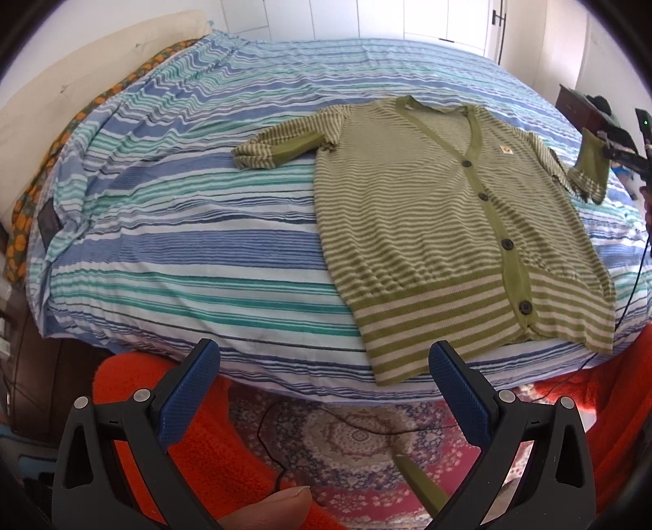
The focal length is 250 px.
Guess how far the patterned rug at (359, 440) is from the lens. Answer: About 52.8 cm.
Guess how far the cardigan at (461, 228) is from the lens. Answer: About 24.5 cm.
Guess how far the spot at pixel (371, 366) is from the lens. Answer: About 20.5 cm.
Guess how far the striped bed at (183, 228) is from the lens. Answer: About 29.7 cm.
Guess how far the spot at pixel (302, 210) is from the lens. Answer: About 29.3 cm.
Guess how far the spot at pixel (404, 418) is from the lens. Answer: About 54.5 cm.
